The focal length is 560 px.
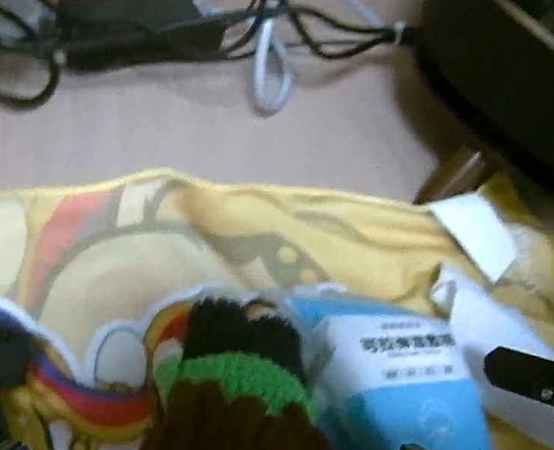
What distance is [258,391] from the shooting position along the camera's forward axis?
0.642 ft

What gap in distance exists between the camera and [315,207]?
33.1cm

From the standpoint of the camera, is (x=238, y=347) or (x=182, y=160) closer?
(x=238, y=347)

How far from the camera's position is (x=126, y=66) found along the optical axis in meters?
0.374

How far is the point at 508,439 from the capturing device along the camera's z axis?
0.890 feet

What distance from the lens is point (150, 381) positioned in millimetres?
234

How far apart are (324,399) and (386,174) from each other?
0.669ft

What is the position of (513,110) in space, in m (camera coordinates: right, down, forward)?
(0.145, -0.073, 0.320)

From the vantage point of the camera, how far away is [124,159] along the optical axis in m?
0.320

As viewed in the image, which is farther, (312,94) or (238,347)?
(312,94)

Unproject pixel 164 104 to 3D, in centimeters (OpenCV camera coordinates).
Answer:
(-7.2, -8.0, 36.1)

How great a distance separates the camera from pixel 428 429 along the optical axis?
0.688ft

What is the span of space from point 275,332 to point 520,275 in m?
0.212

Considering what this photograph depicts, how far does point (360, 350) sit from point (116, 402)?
4.08 inches

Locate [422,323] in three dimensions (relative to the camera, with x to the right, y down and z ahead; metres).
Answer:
(0.066, 0.043, 0.247)

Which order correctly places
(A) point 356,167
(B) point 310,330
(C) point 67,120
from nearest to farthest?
1. (B) point 310,330
2. (C) point 67,120
3. (A) point 356,167

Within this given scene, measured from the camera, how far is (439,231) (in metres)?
0.349

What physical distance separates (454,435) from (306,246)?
0.444ft

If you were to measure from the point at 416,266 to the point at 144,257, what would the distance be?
0.158 metres

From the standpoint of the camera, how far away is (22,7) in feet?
1.102

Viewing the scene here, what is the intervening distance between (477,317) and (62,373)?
20.6 cm

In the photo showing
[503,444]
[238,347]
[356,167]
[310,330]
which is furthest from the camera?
[356,167]
